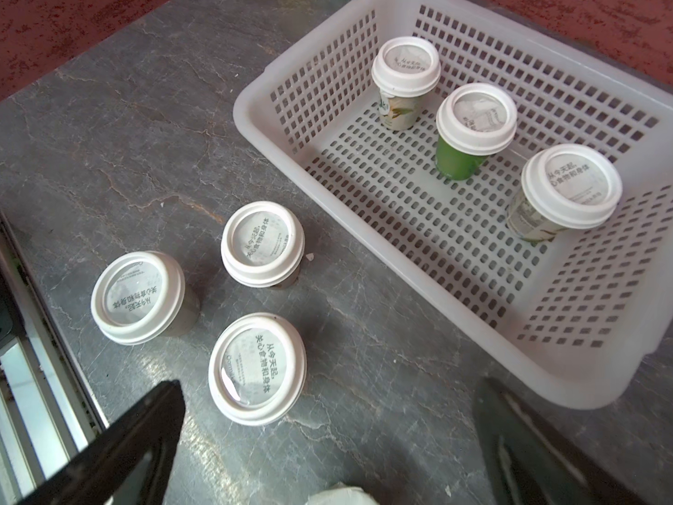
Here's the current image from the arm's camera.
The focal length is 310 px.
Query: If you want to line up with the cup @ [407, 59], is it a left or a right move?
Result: I'd say right.
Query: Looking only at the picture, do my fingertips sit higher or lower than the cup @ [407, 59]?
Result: In the picture, the fingertips appear lower than the cup @ [407, 59].
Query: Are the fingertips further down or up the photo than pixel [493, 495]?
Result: The fingertips are further up in the photo.
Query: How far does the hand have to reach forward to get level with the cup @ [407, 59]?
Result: Close to 314 mm.
